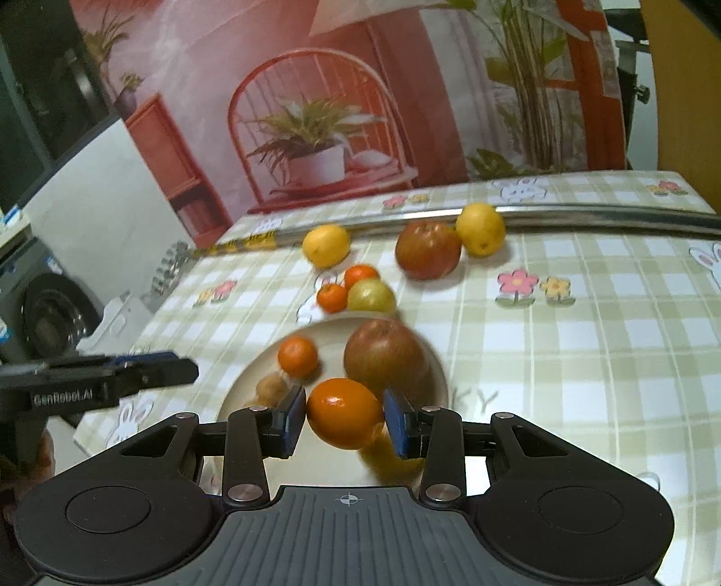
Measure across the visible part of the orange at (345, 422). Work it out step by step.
Physical size ~ 2.9 cm
Endpoints: (345, 378), (345, 450)
Size in pixels = 450 - 378 = 72 px
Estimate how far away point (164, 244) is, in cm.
127.0
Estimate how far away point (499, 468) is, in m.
0.07
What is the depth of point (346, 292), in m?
0.35
